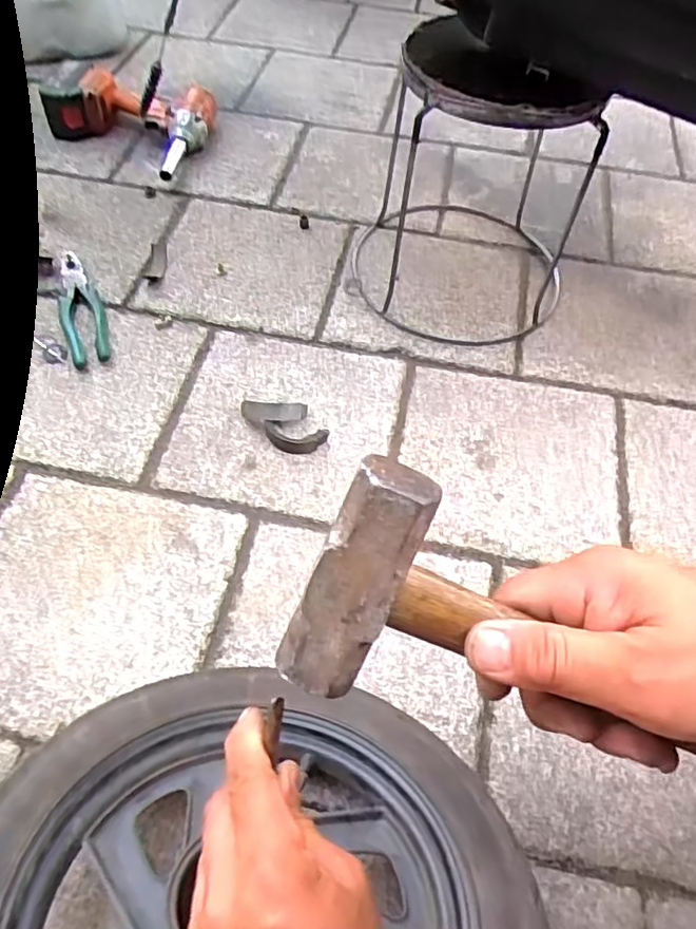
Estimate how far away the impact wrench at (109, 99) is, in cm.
96.9
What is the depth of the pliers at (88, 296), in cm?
79.0
